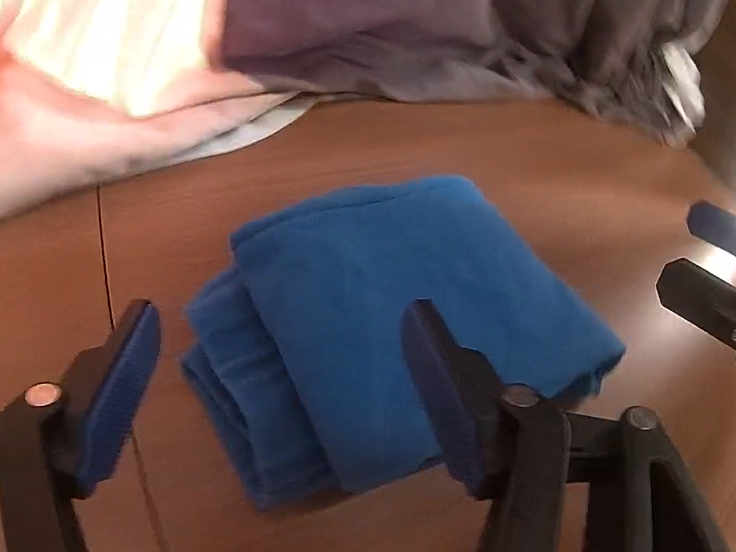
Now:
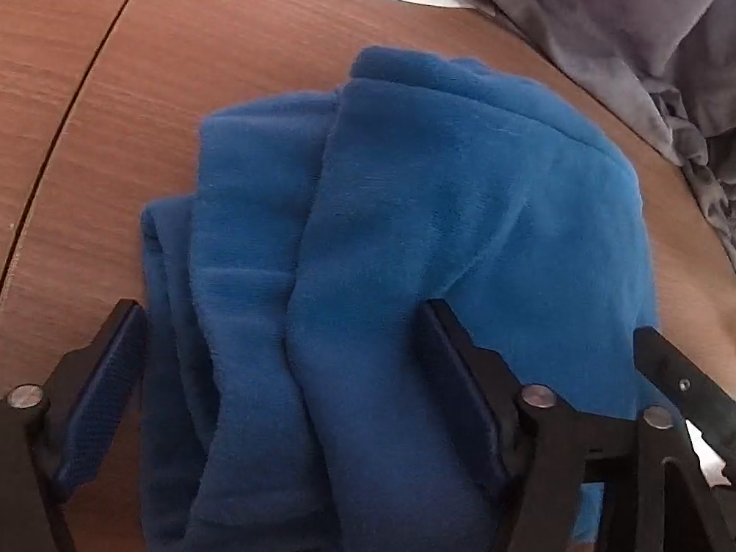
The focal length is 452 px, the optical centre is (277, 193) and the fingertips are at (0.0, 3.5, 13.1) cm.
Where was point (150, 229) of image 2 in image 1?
[185, 368]
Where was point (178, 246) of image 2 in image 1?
[199, 370]
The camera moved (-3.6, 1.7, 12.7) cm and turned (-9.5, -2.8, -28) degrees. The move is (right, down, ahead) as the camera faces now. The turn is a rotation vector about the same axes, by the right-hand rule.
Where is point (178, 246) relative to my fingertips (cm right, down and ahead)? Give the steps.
Same point in image 1: (199, 370)
Lens distortion: small
Corrected for the turn = (199, 370) rotated by (9.5, 2.8, 28) degrees = (171, 241)
Shift in x = 171 − 178 = -7 px, too small to triangulate
Estimated depth ≈ 13.3 cm
Right of the camera = (x − centre x) × depth / focal length = (178 − 277) × 13.3 / 452 = -2.9 cm
Down from the camera = (y − centre y) × depth / focal length = (246 − 193) × 13.3 / 452 = 1.6 cm
Offset = (right, down, depth) − fingertips = (-2.9, 1.6, 13.3) − (0.0, 3.5, 13.1) = (-2.9, -1.9, 0.2) cm
Would closing now pinch that exact spot? maybe
